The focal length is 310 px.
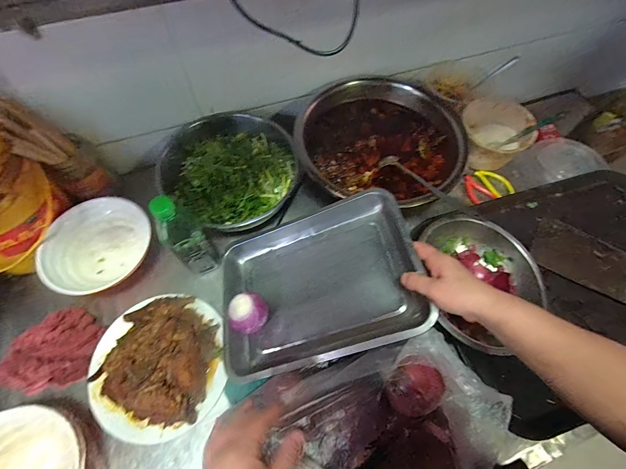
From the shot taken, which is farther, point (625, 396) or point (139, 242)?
point (139, 242)

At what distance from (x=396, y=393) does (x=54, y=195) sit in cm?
66.8

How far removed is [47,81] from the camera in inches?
20.91

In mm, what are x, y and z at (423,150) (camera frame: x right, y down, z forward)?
(239, -182, 663)

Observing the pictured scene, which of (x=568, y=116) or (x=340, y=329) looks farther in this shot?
(x=568, y=116)

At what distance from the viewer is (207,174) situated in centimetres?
63.0

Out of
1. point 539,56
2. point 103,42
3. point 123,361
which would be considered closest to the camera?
point 123,361

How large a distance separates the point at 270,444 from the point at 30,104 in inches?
25.94

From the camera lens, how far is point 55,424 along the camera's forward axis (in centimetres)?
42.6

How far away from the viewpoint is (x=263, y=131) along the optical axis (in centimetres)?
70.6

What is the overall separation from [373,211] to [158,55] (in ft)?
1.675

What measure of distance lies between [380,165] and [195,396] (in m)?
0.539

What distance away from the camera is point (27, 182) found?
0.489m

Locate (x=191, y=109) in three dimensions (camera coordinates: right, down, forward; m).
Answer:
(-0.259, -0.268, 0.656)

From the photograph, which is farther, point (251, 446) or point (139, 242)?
point (139, 242)

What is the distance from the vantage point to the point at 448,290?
39.2 centimetres

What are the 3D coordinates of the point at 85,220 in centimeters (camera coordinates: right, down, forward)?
(-44.2, -2.7, 59.5)

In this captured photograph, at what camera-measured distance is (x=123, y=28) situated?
1.807 ft

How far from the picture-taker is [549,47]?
3.251 feet

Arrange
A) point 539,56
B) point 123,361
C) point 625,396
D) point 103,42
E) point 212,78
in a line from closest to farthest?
point 625,396
point 123,361
point 103,42
point 212,78
point 539,56

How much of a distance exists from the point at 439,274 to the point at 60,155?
67.2 centimetres

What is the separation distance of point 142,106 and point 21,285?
42.4cm

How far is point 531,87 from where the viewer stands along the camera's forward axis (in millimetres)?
1162
